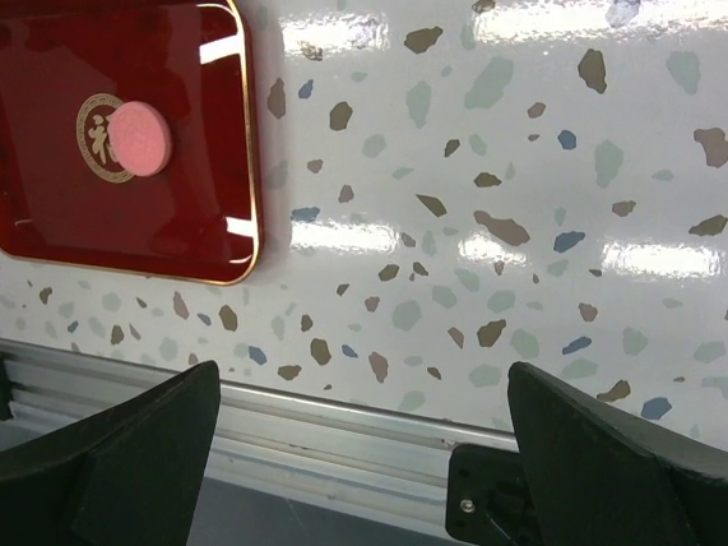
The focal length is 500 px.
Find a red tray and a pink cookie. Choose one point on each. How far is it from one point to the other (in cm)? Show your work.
Red tray: pixel (41, 69), depth ≈ 32.8 cm
Pink cookie: pixel (137, 126), depth ≈ 30.8 cm
Offset across the image ≈ 8.6 cm
Depth offset = 32.8 - 30.8 = 2.0 cm
Distance = √(offset across the image² + depth offset²) = √(8.6² + 2.0²) = 8.8 cm
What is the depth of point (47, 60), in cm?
32.4
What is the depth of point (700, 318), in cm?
24.6
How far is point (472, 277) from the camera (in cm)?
27.8
